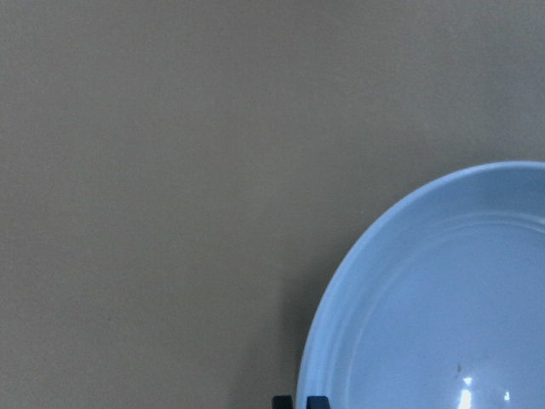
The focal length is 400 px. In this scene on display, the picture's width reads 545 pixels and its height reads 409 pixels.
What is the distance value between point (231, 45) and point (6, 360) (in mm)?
157

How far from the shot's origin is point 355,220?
0.175m

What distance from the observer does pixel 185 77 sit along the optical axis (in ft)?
0.560

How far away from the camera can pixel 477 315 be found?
17.2cm

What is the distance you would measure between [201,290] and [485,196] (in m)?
0.125

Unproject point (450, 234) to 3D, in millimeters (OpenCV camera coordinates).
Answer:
(76, 12, 170)

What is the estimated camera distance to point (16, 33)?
0.535ft

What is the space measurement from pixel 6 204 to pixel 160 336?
8.1cm

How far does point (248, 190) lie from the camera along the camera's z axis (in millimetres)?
170

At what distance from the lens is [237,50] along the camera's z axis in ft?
0.573

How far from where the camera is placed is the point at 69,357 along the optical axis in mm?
156

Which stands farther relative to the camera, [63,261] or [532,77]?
[532,77]

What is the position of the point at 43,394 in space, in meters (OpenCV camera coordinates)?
(-0.089, 0.073, 0.153)

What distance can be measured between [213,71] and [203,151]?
3.6 centimetres

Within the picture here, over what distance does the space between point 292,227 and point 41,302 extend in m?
0.105

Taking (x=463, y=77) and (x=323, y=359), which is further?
(x=463, y=77)

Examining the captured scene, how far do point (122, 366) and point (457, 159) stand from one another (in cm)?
17.1

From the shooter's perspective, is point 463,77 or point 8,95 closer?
point 8,95

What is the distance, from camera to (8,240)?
6.15 inches

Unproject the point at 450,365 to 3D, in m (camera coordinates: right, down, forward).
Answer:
(0.076, 0.068, 0.169)

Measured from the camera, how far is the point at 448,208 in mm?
164
